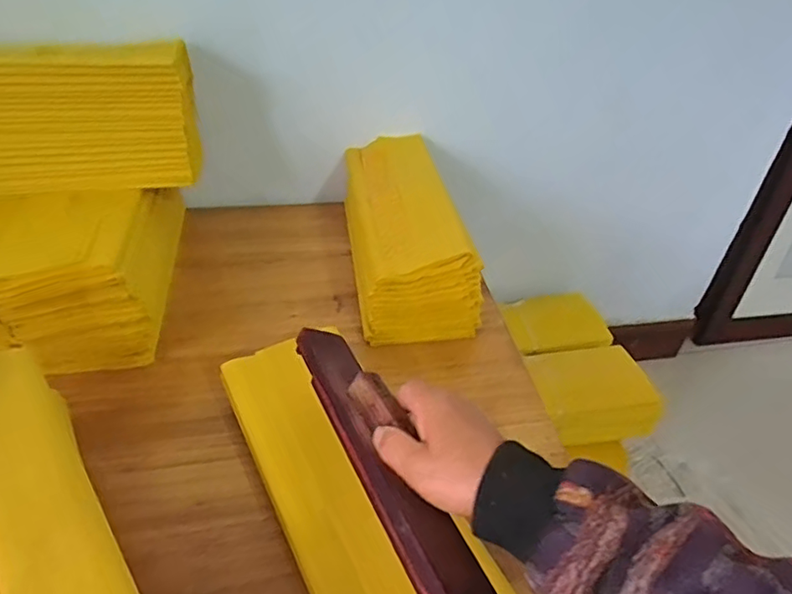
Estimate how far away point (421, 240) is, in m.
0.693
